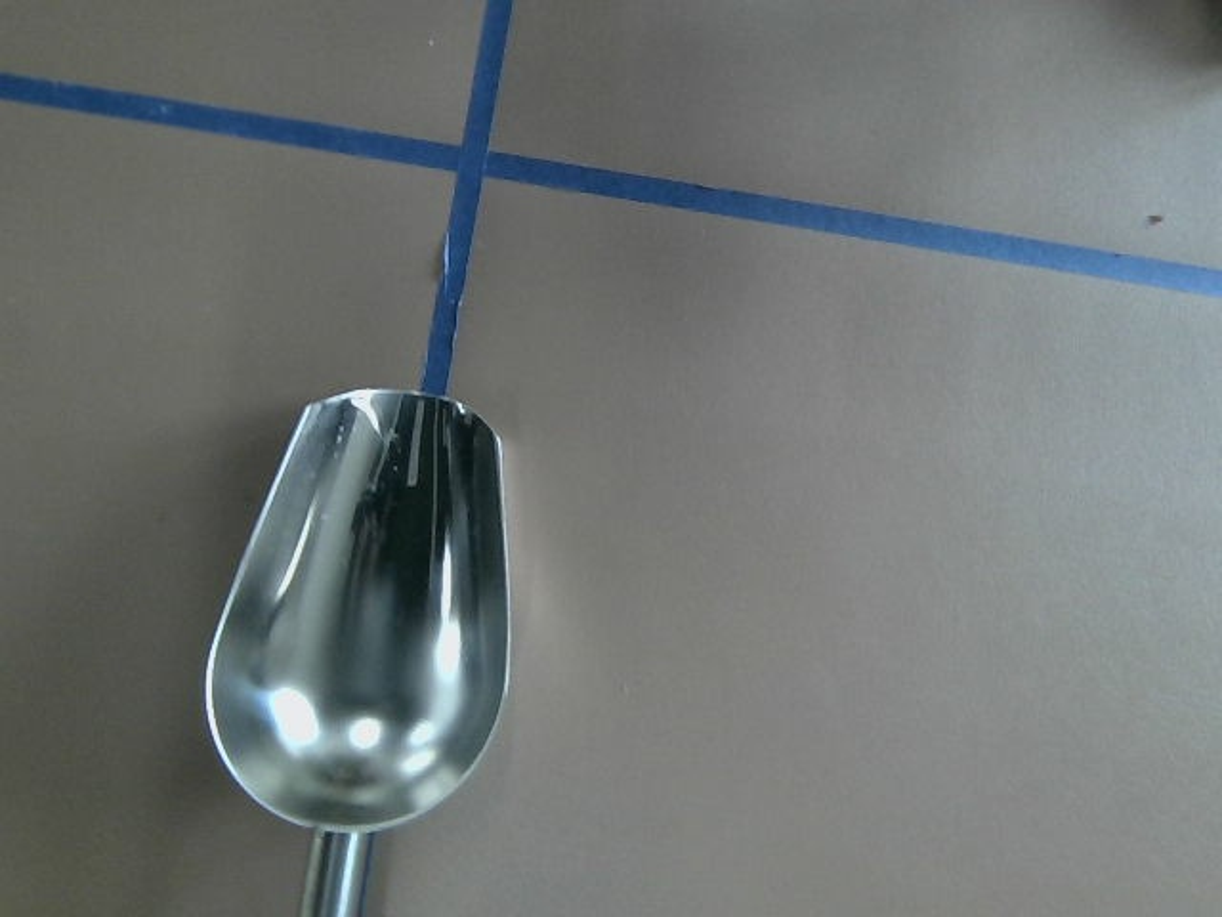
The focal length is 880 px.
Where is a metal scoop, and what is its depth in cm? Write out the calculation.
Location: (358, 663)
Edges: (303, 824), (454, 401)
Span in pixels = sqrt((454 - 303)^2 + (824 - 401)^2) = 449 px
Actual span ≈ 15.0 cm
Depth = focal length * actual span / span in pixels = 880 * 15.0 / 449 = 29.4 cm
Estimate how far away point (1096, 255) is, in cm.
33.6
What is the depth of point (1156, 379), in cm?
33.6
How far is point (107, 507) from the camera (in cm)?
33.3
